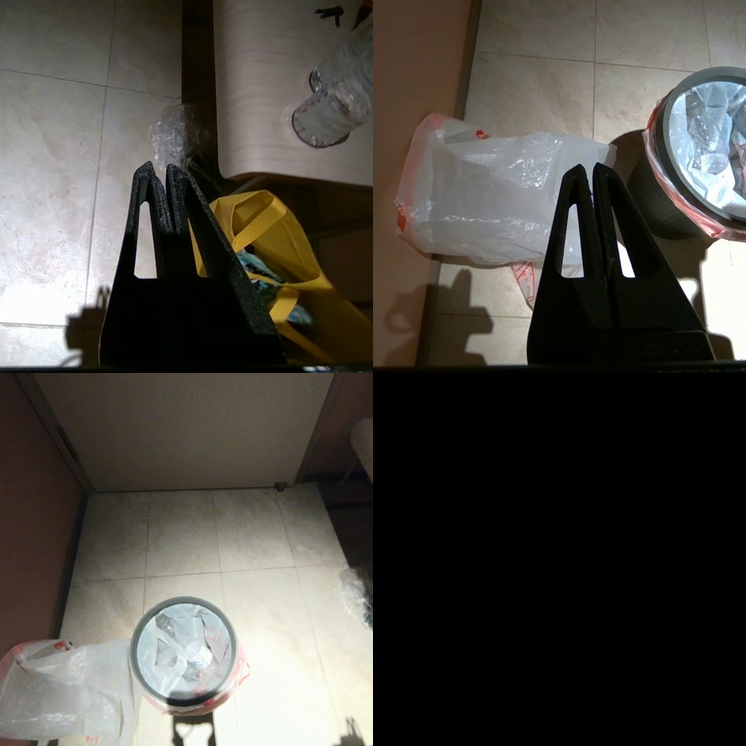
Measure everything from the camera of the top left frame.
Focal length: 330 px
Q: What's nearer the camera in this picture, the point at 354,213 or the pale wooden table at pixel 261,103?
A: The pale wooden table at pixel 261,103.
Q: Measure the point at 354,213 to the pale wooden table at pixel 261,103, straight line.
A: ~44.6 centimeters.
Q: Does the yellow bag at pixel 271,233 sit beyond the 100 centimeters mark from the camera? Answer yes or no.
A: No.
Q: Please report the distance between the lens and the point at 290,199.
A: ~99.0 centimeters.
Q: Is the point at 292,41 nearer the camera than the point at 126,61 is? Answer yes or no.
A: Yes.
Q: Between the point at 102,205 and the point at 290,116, which is nearer the lens?
A: The point at 290,116.
